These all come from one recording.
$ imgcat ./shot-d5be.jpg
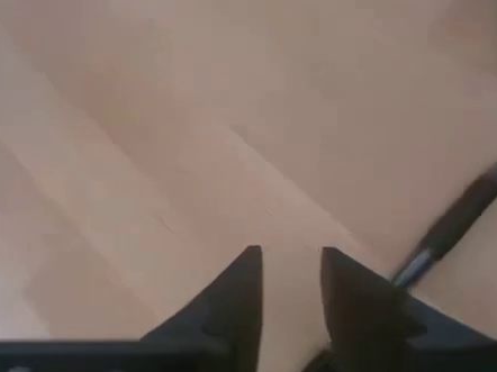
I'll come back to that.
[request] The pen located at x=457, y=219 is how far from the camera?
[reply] 15.6 cm.
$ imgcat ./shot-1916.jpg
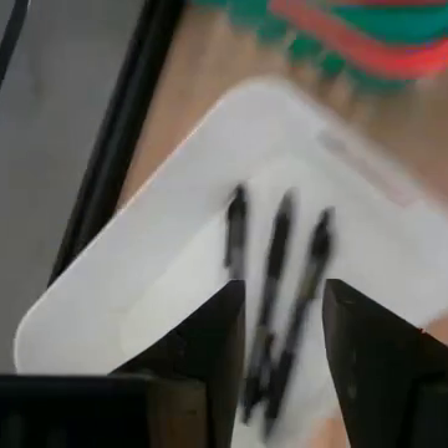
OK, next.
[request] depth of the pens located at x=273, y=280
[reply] Roughly 24.6 cm.
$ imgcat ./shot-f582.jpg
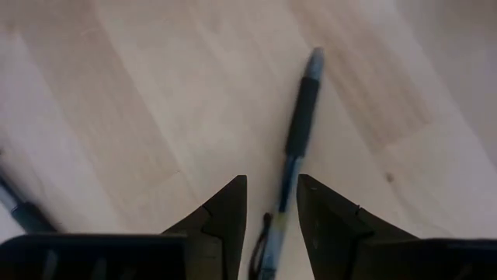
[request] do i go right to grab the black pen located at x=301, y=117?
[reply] yes
